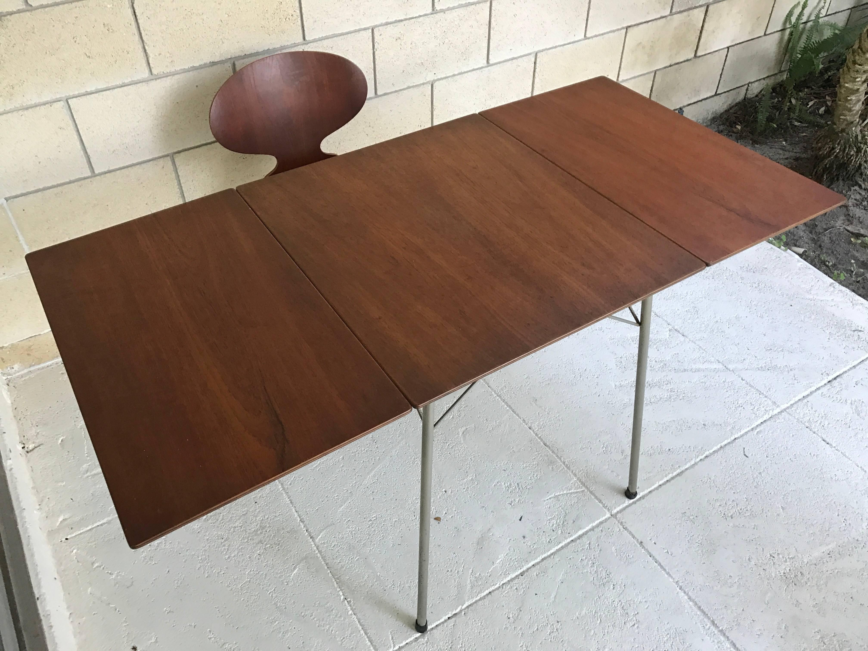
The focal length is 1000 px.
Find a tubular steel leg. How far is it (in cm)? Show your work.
Position in the image: (424, 516)
Edges: (421, 631), (430, 403)
Size in pixels = sqrt((430 - 421)^2 + (631 - 403)^2) = 228 px
Real size: about 44.3 cm
Depth = focal length * real size / size in pixels = 1000 * 44.3 / 228 = 194.3 cm
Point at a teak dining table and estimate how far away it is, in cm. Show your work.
Position in the image: (385, 290)
Edges: (75, 393), (762, 156)
Size in pixels = sqrt((762 - 75)^2 + (393 - 156)^2) = 727 px
Real size: about 137.7 cm
Depth = focal length * real size / size in pixels = 1000 * 137.7 / 727 = 189.4 cm
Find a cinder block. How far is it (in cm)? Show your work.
Position in the image: (94, 203)
Edges: (19, 224), (175, 180)
Size in pixels = sqrt((175 - 19)^2 + (224 - 180)^2) = 162 px
Real size: about 39.9 cm
Depth = focal length * real size / size in pixels = 1000 * 39.9 / 162 = 246.3 cm
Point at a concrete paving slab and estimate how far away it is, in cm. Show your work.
Position in the image: (605, 398)
Edges: (485, 380), (769, 411)
Size in pixels = sqrt((769 - 485)^2 + (411 - 380)^2) = 286 px
Real size: about 73.2 cm
Depth = focal length * real size / size in pixels = 1000 * 73.2 / 286 = 255.9 cm
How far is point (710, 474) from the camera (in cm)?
239.6
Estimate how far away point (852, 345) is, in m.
2.72
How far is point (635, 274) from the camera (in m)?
1.89
